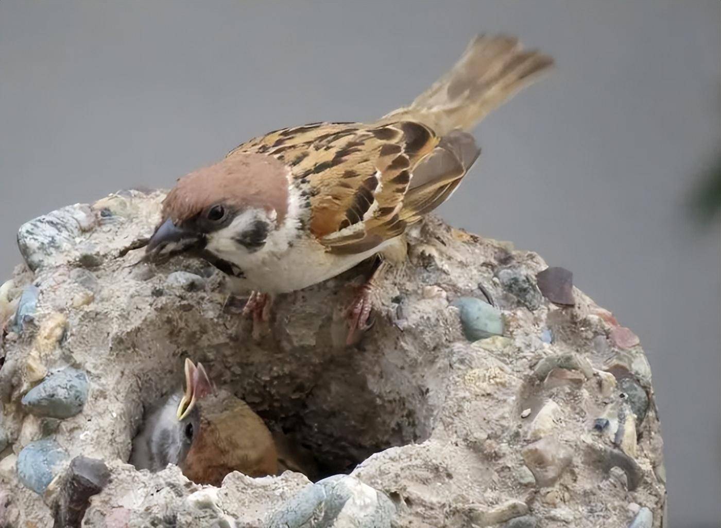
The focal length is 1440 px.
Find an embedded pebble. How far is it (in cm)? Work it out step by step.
Pixel: (53, 235)
Edge pixels: (22, 257), (91, 210)
Apparent size = sqrt((91 - 22)^2 + (257 - 210)^2) = 83 px
True size ≈ 2.2 cm
Depth = focal length * true size / apparent size = 1440 * 2.2 / 83 = 38.2 cm
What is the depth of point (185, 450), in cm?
36.4
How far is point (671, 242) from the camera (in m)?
0.520
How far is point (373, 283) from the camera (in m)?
0.378
